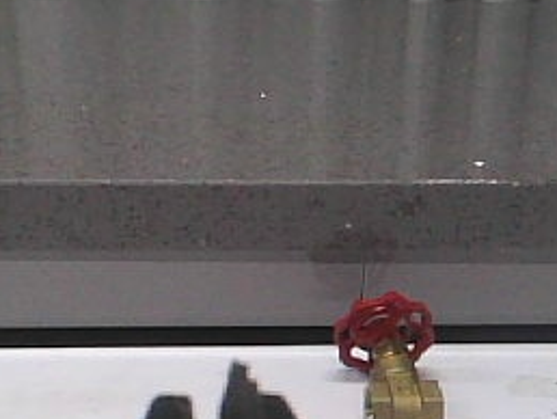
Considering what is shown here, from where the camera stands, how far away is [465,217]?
57.0 centimetres

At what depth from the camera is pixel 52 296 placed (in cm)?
57.2

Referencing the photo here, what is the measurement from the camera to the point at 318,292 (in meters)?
0.586

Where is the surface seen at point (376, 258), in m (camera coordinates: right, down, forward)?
(0.053, 0.027, 0.579)

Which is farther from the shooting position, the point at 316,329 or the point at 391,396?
the point at 316,329

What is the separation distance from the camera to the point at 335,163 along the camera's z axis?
1.928 ft

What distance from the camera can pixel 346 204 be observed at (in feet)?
1.846

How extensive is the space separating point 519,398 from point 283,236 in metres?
0.146

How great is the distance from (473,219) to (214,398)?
0.168 metres

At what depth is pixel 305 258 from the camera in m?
0.575

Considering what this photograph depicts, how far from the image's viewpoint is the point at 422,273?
0.585m

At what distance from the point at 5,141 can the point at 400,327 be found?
0.252 meters

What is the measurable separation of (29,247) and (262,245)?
124 mm

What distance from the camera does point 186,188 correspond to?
1.806 ft

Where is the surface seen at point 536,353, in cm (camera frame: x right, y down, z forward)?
(14.1, 7.9, 58.8)

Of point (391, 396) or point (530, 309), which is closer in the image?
point (391, 396)

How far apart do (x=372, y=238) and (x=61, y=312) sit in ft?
0.574

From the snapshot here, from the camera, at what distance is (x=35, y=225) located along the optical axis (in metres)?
0.551

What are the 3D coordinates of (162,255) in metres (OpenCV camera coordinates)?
(-0.062, 0.025, 0.567)

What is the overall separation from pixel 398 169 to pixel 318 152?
52 mm
